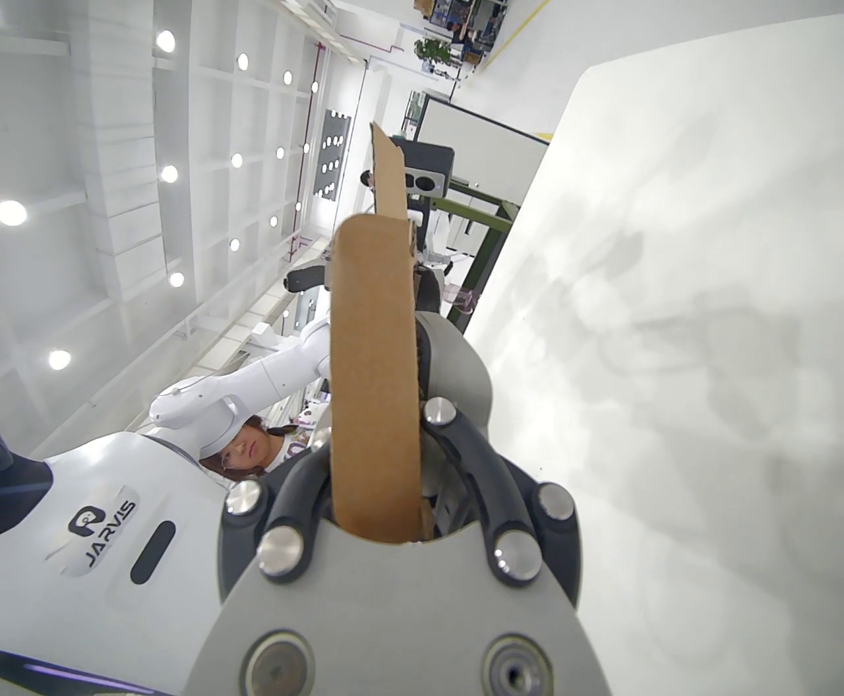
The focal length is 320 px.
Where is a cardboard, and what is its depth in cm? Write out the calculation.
Position in the image: (376, 479)
Edge pixels: (331, 337), (414, 333)
Size in the image = √((414 − 331)² + (337 − 333)²) = 83 px
True size ≈ 2.1 cm
Distance = focal length × true size / size in the image = 320 × 2.1 / 83 = 8.1 cm
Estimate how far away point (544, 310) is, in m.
0.421
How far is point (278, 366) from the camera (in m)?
0.600
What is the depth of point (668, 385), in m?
0.222
